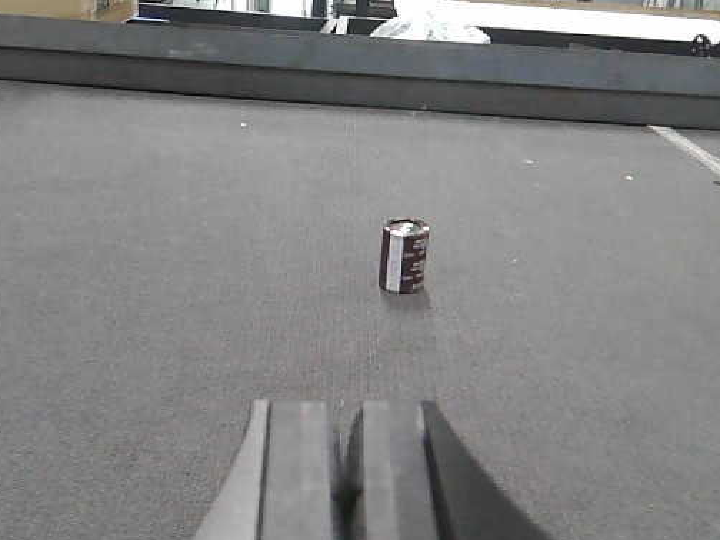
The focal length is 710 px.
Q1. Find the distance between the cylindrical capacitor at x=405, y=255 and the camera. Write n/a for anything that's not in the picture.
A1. 44.9 centimeters

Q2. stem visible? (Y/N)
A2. N

